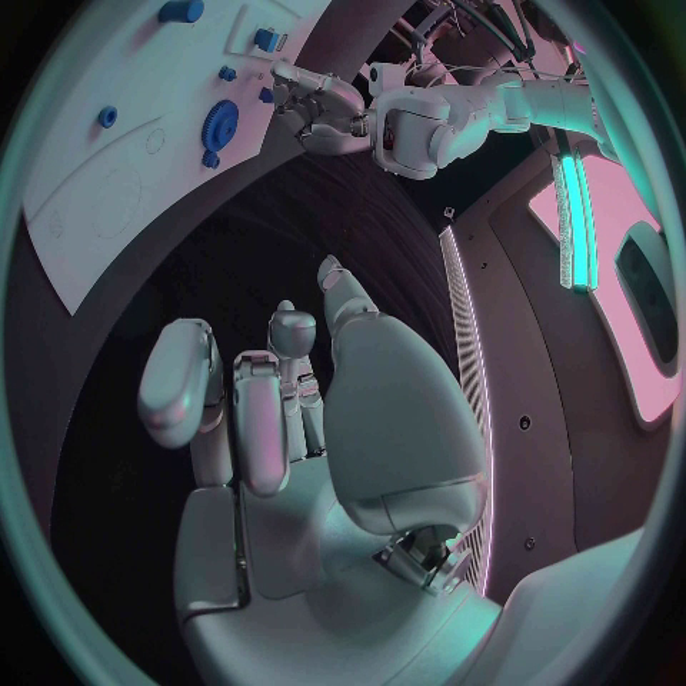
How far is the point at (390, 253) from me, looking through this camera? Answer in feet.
approximately 4.7 ft
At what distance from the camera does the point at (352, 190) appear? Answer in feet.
approximately 4.6 ft
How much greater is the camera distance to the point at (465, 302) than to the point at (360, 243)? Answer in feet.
approximately 1.8 ft
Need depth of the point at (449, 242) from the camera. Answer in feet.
approximately 7.8 ft
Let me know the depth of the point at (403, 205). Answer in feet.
approximately 6.9 ft
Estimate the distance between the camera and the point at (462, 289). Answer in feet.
approximately 6.1 ft
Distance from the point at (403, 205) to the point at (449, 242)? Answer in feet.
approximately 2.9 ft
